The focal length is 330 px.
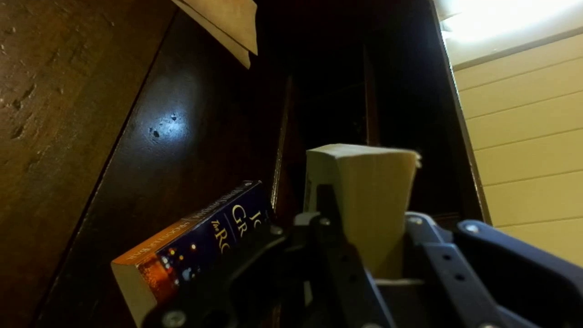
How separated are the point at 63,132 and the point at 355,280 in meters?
0.25

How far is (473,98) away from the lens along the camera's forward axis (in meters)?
0.75

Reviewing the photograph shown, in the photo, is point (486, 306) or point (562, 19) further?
point (562, 19)

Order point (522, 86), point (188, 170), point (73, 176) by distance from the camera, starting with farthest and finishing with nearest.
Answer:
1. point (522, 86)
2. point (188, 170)
3. point (73, 176)

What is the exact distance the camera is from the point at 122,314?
25.0 centimetres

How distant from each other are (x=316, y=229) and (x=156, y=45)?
29.8 centimetres

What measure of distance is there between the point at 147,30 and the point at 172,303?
12.52 inches

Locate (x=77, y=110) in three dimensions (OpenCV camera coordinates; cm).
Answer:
(-16.5, -4.3, 25.4)

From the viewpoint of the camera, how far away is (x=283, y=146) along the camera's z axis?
519 millimetres

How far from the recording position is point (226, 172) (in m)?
0.39

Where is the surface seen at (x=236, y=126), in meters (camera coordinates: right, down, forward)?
(-0.073, -0.051, 0.426)

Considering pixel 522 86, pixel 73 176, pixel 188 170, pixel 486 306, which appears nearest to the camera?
pixel 486 306

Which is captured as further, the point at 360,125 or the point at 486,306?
the point at 360,125

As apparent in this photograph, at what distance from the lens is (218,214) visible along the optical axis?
320 millimetres

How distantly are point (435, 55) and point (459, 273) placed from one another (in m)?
0.46

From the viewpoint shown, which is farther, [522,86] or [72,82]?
[522,86]

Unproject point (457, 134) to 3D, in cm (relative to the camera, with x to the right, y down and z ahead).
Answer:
(19.0, -3.7, 38.9)

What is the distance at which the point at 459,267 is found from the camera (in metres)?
0.09

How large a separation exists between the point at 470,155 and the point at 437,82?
130 mm

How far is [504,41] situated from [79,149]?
2.924 feet

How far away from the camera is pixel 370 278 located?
0.09 m

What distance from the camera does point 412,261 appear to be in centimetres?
11.1

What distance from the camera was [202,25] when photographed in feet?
1.32
